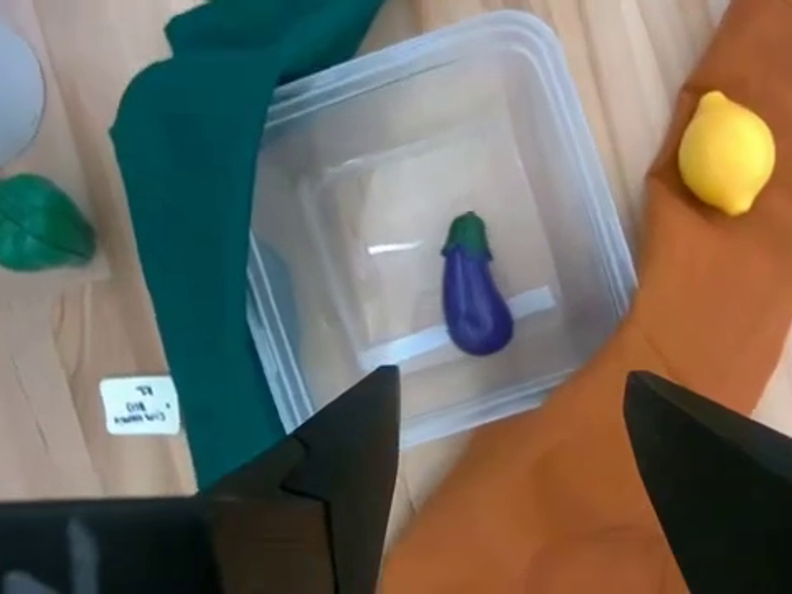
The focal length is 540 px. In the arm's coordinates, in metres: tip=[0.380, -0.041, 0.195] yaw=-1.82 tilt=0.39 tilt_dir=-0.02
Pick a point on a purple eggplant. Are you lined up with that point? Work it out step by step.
Purple eggplant: at (479, 319)
Where the gripper would land: (508, 345)
Offset right in the image ≈ -0.016 m
Offset up in the image ≈ 0.014 m
Image right, in the arm's axes = (cos(yaw), sin(yaw)) = (cos(-1.82), sin(-1.82)) = (-0.247, -0.969)
Image up, in the arm's axes = (-sin(yaw), cos(yaw)) = (0.969, -0.247)
Move = offset right × image right + offset up × image up = -0.016 × (-0.247, -0.969) + 0.014 × (0.969, -0.247) = (0.018, 0.012) m
Target = tip + move = (0.380, -0.041) + (0.018, 0.012) = (0.398, -0.029) m
Length of the move = √(0.018² + 0.012²) = 0.022 m
Lined up (within 0.02 m)? 0.022 ≥ 0.02, so no
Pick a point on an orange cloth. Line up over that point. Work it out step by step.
Orange cloth: at (537, 525)
Where the gripper would land: (508, 345)
Offset right in the image ≈ 0.014 m
Offset up in the image ≈ -0.092 m
Image right, in the arm's axes = (cos(yaw), sin(yaw)) = (cos(-1.82), sin(-1.82)) = (-0.247, -0.969)
Image up, in the arm's axes = (-sin(yaw), cos(yaw)) = (0.969, -0.247)
Move = offset right × image right + offset up × image up = 0.014 × (-0.247, -0.969) + (-0.092) × (0.969, -0.247) = (-0.093, 0.009) m
Target = tip + move = (0.380, -0.041) + (-0.093, 0.009) = (0.287, -0.032) m
Length of the move = √((-0.093)² + 0.009²) = 0.093 m
Lined up already (within 0.02 m)? 0.093 ≥ 0.02, so no
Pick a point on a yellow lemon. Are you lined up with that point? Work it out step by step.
Yellow lemon: at (728, 139)
Where the gripper would land: (508, 345)
Offset right in the image ≈ 0.107 m
Offset up in the image ≈ 0.102 m
Image right, in the arm's axes = (cos(yaw), sin(yaw)) = (cos(-1.82), sin(-1.82)) = (-0.247, -0.969)
Image up, in the arm's axes = (-sin(yaw), cos(yaw)) = (0.969, -0.247)
Move = offset right × image right + offset up × image up = 0.107 × (-0.247, -0.969) + 0.102 × (0.969, -0.247) = (0.072, -0.129) m
Target = tip + move = (0.380, -0.041) + (0.072, -0.129) = (0.452, -0.170) m
Length of the move = √(0.072² + (-0.129)²) = 0.148 m
Lined up (within 0.02 m)? 0.148 ≥ 0.02, so no
